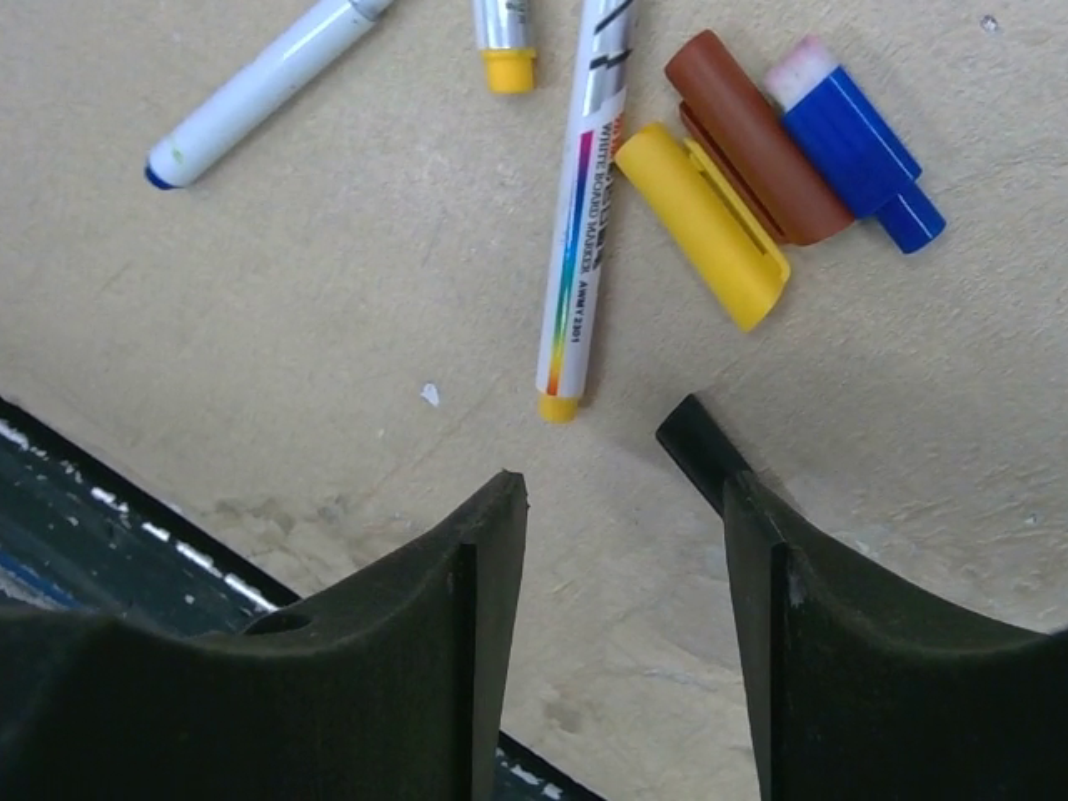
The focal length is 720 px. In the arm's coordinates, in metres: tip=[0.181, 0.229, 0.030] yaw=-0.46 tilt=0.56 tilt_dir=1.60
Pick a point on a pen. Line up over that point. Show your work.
Pen: pixel (599, 146)
Spot straight below the gripper: (650, 444)
Offset right in the picture ≈ -0.007 m
Offset up in the picture ≈ 0.066 m
Picture right, in the arm's axes = (cos(yaw), sin(yaw)) = (cos(-0.46), sin(-0.46)) = (0.896, -0.444)
Picture up, in the arm's axes = (-sin(yaw), cos(yaw)) = (0.444, 0.896)
Move = offset right × picture right + offset up × picture up = -0.007 × (0.896, -0.444) + 0.066 × (0.444, 0.896) = (0.023, 0.062) m
New position = tip + move = (0.181, 0.229) + (0.023, 0.062) = (0.204, 0.291) m
Length of the move = √(0.023² + 0.062²) = 0.066 m
Lined up already (within 0.02 m)? 0.066 ≥ 0.02, so no
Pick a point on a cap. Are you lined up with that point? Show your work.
Cap: pixel (728, 246)
Spot straight below the gripper: (650, 444)
Offset right in the picture ≈ 0.019 m
Offset up in the picture ≈ 0.048 m
Picture right, in the arm's axes = (cos(yaw), sin(yaw)) = (cos(-0.46), sin(-0.46)) = (0.896, -0.444)
Picture up, in the arm's axes = (-sin(yaw), cos(yaw)) = (0.444, 0.896)
Move = offset right × picture right + offset up × picture up = 0.019 × (0.896, -0.444) + 0.048 × (0.444, 0.896) = (0.038, 0.035) m
New position = tip + move = (0.181, 0.229) + (0.038, 0.035) = (0.219, 0.264) m
Length of the move = √(0.038² + 0.035²) = 0.052 m
Lined up (within 0.02 m)? 0.052 ≥ 0.02, so no
